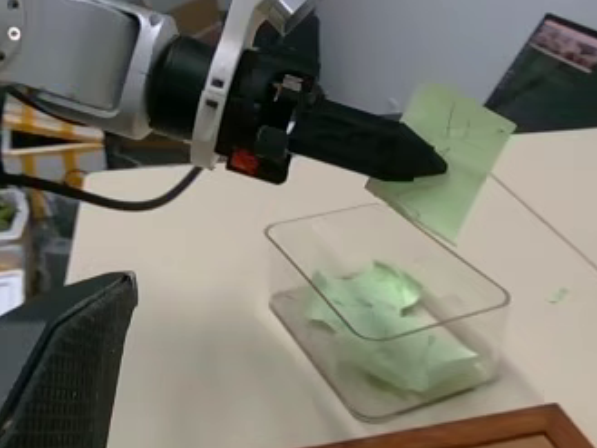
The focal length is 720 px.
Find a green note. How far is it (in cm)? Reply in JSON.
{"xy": [467, 133], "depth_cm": 34.1}
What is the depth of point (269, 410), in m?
0.423
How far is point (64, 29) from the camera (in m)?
0.312
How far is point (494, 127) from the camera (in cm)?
33.8
